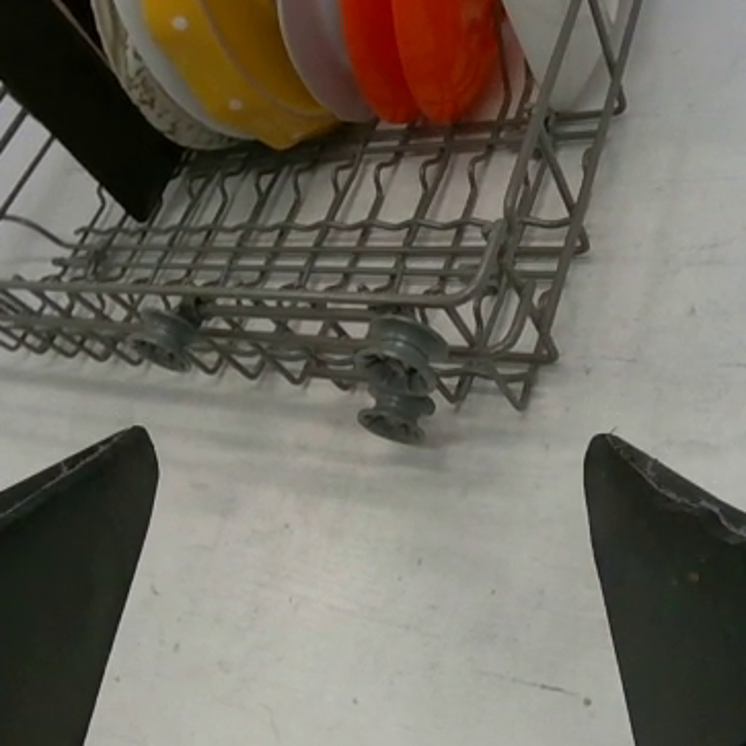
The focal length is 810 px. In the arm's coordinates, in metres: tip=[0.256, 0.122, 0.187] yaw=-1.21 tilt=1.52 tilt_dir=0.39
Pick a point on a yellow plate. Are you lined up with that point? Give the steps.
Yellow plate: at (179, 23)
Going straight down, the gripper lands at: (600, 678)
Offset right in the image: about -0.124 m
Offset up in the image: about 0.273 m
Image right, in the arm's axes = (cos(yaw), sin(yaw)) = (cos(-1.21), sin(-1.21)) = (0.353, -0.936)
Image up, in the arm's axes = (-sin(yaw), cos(yaw)) = (0.936, 0.353)
Move = offset right * image right + offset up * image up = -0.124 * (0.353, -0.936) + 0.273 * (0.936, 0.353) = (0.212, 0.212) m
Goal = tip + move = (0.256, 0.122) + (0.212, 0.212) = (0.468, 0.334) m
Length of the move = sqrt(0.212^2 + 0.212^2) = 0.300 m
Lined up (within 0.02 m)? 0.300 >= 0.02, so no
